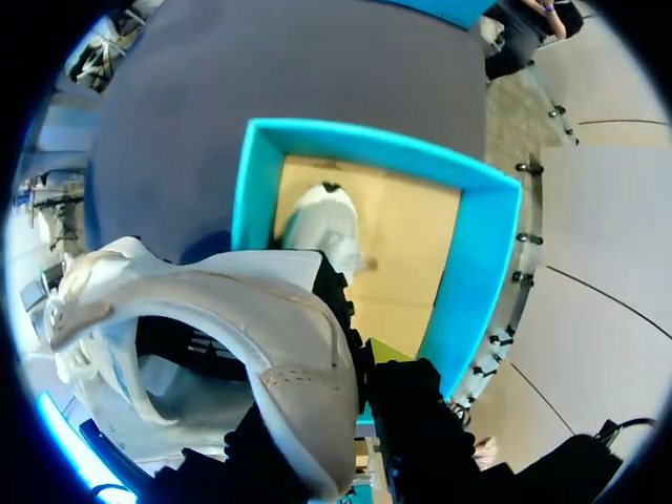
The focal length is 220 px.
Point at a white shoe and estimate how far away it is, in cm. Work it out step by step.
Position in the image: (322, 223)
Opposite edges: (295, 208), (359, 243)
Size in the image = sqrt((359 - 295)**2 + (243 - 208)**2) = 73 px
Real size ~ 8.9 cm
Distance = focal length * real size / size in the image = 220 * 8.9 / 73 = 26.8 cm
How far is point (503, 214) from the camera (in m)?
0.22
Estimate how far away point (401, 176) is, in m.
0.31
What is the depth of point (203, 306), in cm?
6.9
